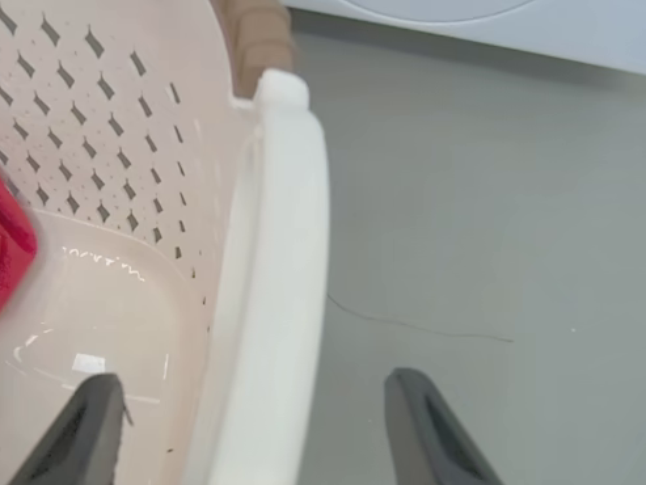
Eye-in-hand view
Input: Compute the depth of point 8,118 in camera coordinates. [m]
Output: 0.201 m
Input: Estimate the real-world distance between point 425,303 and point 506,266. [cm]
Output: 3.6 cm
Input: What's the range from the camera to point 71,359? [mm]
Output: 220 mm
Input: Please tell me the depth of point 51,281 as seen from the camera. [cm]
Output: 22.9 cm
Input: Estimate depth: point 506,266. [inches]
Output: 10.3 in
